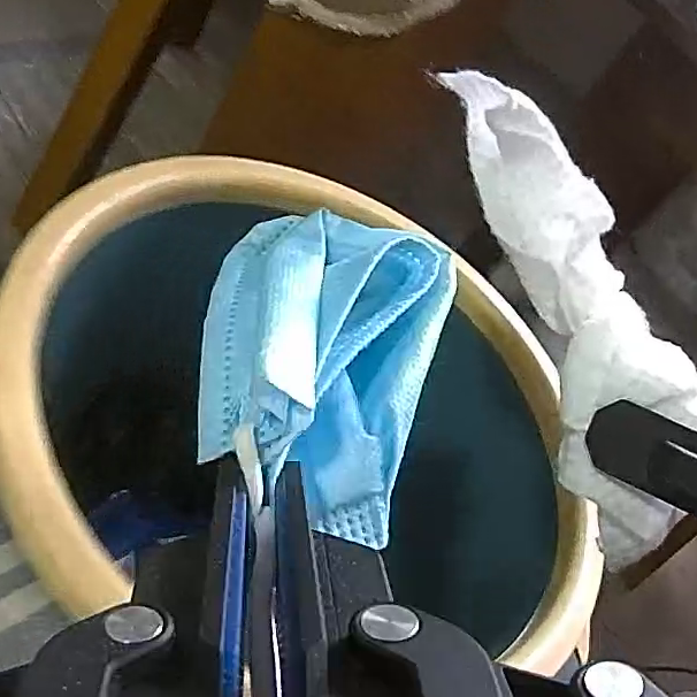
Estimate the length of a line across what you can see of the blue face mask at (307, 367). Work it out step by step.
Actual span ≈ 4.5 cm
Endpoints: (200, 339), (418, 398)
Span in the image = √((418 − 200)² + (398 − 339)²) = 226 px
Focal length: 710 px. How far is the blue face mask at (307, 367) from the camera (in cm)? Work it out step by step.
Distance = focal length × actual span ÷ span in the image = 710 × 4.5 ÷ 226 = 14.1 cm
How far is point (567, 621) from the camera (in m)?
0.226
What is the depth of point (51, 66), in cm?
80.2
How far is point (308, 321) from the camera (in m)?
0.132
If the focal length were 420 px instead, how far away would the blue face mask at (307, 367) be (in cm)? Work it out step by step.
Distance = focal length × actual span ÷ span in the image = 420 × 4.5 ÷ 226 = 8.4 cm
